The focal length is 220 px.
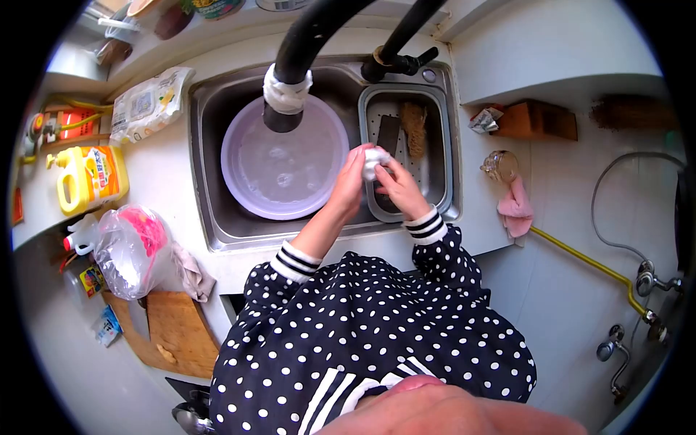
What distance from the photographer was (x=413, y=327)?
249 mm

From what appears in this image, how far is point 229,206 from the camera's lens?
54.4 centimetres

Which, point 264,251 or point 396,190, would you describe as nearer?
point 396,190

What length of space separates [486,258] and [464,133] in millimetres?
478

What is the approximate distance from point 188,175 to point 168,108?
0.16 m

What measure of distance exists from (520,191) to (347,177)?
46.3 centimetres

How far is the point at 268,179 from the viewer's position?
1.872 feet

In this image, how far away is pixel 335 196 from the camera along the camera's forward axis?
347 millimetres

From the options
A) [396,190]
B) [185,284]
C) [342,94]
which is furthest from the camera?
[342,94]

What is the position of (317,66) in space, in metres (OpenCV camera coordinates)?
(-0.082, -0.364, 0.425)

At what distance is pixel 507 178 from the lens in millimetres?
460

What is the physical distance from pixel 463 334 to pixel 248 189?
1.890 feet

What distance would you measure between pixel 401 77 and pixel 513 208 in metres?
0.43

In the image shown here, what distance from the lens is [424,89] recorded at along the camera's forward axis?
17.72 inches

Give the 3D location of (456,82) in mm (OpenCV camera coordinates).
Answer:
(252, -339, 419)

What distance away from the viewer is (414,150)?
53.8 centimetres

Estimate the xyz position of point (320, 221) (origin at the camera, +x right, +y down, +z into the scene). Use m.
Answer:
(-0.049, -0.001, 0.343)

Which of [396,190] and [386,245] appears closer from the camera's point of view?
[396,190]

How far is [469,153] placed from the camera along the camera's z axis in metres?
0.47

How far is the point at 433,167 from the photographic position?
55.4 centimetres

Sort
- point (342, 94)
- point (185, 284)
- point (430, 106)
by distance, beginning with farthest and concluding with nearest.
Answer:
point (342, 94) > point (430, 106) > point (185, 284)

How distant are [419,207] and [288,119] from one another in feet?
0.79

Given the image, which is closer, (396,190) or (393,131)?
(396,190)
